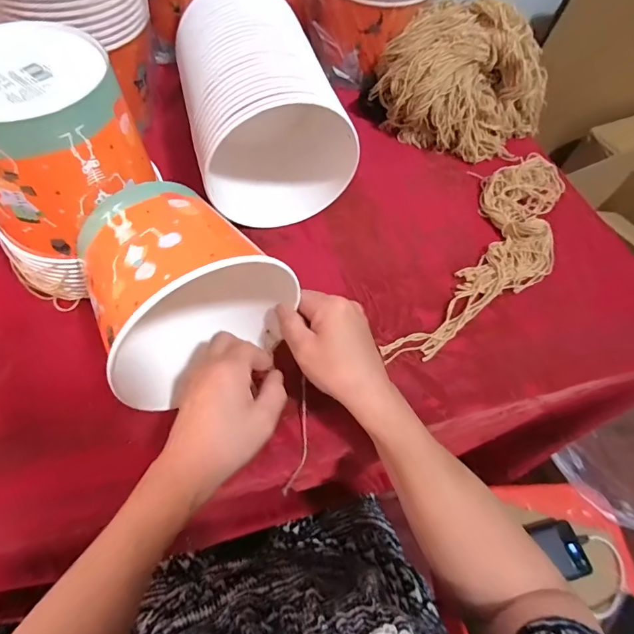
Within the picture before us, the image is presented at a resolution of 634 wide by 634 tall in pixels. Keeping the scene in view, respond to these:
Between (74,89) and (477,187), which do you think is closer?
(74,89)

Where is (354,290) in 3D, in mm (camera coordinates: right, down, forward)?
(39, -32, 470)

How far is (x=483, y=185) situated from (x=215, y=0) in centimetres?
40.3

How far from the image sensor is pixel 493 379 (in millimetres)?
434

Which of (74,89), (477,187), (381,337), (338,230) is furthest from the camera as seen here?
(477,187)

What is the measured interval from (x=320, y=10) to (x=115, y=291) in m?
0.516

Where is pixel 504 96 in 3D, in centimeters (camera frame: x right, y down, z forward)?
(25.2, -30.4, 57.4)

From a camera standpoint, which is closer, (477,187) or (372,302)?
(372,302)

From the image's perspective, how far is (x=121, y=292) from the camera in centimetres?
27.7

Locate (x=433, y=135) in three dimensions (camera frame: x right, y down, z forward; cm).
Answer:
(15.9, -25.6, 58.3)

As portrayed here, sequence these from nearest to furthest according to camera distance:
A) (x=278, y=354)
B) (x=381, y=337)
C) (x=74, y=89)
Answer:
1. (x=74, y=89)
2. (x=278, y=354)
3. (x=381, y=337)

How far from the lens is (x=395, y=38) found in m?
0.571

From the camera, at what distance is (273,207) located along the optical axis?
1.567 ft

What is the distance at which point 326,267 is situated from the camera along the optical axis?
0.486 meters

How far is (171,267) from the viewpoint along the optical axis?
273 millimetres

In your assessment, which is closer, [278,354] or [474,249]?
[278,354]

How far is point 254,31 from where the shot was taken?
437mm

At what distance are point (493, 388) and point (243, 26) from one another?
0.467m

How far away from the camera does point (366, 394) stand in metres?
0.333

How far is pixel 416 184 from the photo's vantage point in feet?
1.845

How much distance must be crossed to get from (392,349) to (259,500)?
259 mm

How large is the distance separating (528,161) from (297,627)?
0.592 metres

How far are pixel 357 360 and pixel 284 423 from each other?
10.3 cm
